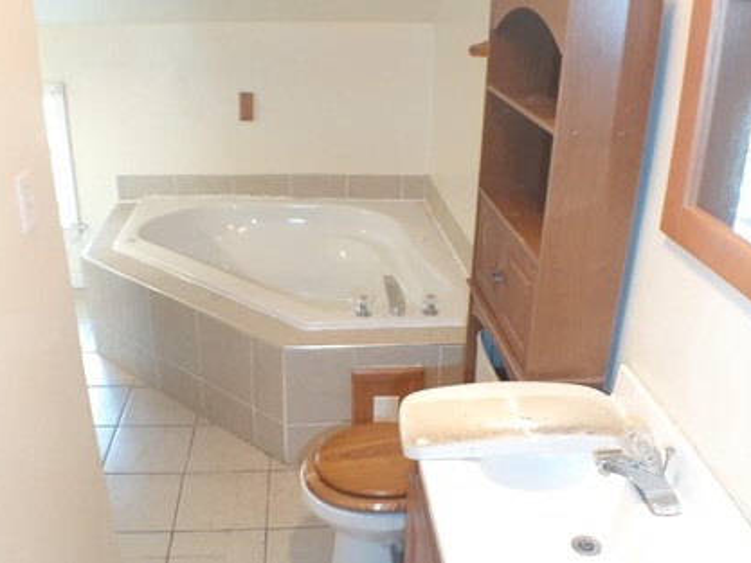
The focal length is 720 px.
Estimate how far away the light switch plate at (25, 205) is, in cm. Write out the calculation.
Opposite edges: (21, 172), (29, 232)
Real size ≈ 10.5 cm
Size in the image = √((29 − 21)² + (232 − 172)²) = 61 px
Depth = focal length × real size ÷ size in the image = 720 × 10.5 ÷ 61 = 123.9 cm
